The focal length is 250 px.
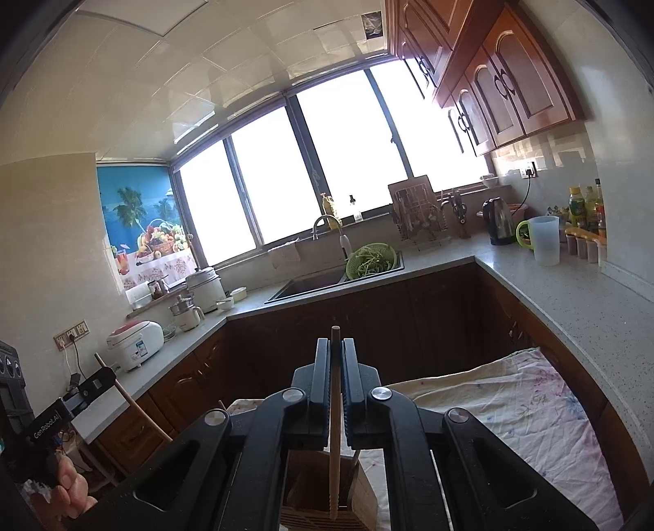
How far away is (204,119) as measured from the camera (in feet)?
5.28

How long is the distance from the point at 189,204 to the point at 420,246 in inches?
83.50

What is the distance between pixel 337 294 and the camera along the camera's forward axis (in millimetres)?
1247

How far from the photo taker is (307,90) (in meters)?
1.61

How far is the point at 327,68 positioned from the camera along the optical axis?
1440mm

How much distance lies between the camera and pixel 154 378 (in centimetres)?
86.7

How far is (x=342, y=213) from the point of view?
1.77 m

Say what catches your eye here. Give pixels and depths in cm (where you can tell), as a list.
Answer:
- speckled counter (572, 294)
- black kettle (498, 221): 100.0 cm

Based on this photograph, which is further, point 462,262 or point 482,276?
point 462,262

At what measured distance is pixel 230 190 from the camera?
199.7 centimetres

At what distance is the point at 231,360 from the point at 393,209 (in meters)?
1.34

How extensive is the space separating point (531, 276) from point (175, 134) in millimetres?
2547

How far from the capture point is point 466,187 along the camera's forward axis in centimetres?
153.4

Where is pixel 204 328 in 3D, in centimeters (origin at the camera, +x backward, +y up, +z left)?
(-135.6, -28.7, 77.0)

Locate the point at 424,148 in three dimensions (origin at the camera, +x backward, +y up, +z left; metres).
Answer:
(-1.574, 0.962, -0.676)

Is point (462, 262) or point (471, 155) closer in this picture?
point (462, 262)

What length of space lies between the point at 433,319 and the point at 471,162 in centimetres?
122.4
